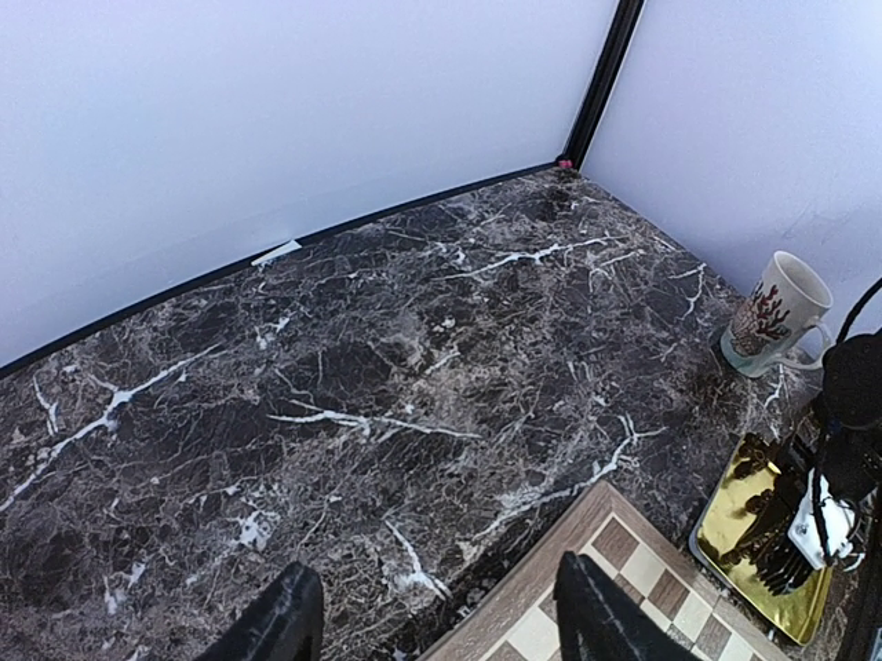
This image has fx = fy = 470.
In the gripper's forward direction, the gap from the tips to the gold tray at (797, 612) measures 10.0 cm.
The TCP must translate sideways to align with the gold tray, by 33.7 cm to the right.
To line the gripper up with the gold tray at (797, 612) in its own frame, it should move 33.7 cm to the right and 26.7 cm down.
